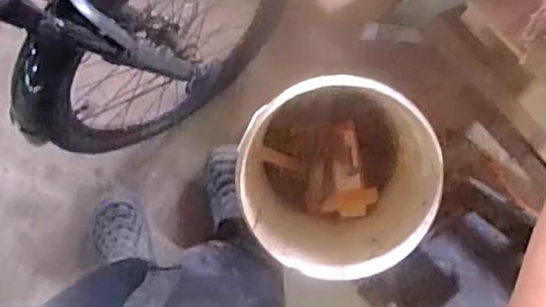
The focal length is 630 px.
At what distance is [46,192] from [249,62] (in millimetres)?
481

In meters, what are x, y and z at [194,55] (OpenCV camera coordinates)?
(-0.126, -0.157, 1.014)

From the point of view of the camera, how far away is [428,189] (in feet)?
3.156

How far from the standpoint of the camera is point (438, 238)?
1.209 m

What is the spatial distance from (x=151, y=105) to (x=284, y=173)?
27.8cm

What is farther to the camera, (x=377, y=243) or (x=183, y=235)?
(x=183, y=235)

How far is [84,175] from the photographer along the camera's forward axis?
1.265 m

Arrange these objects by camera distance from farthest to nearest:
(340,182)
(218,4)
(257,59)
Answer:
(257,59), (340,182), (218,4)

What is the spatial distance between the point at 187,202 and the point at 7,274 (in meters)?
0.402

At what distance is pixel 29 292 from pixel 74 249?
0.430ft

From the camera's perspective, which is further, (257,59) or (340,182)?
(257,59)

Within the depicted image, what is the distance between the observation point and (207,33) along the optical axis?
1.030m

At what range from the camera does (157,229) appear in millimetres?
1281

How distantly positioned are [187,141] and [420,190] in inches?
20.50

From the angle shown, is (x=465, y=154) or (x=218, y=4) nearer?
(x=218, y=4)

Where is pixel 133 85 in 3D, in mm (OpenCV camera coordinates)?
(-232, -113, 1058)

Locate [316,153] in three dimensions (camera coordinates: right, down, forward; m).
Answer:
(0.083, 0.000, 1.189)

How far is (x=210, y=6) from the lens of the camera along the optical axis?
99.4 cm

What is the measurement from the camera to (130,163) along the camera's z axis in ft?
4.138

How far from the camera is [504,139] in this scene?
1224 millimetres

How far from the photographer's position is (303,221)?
119.6 centimetres

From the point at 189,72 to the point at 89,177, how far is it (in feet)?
1.410

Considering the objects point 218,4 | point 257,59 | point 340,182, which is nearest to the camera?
point 218,4
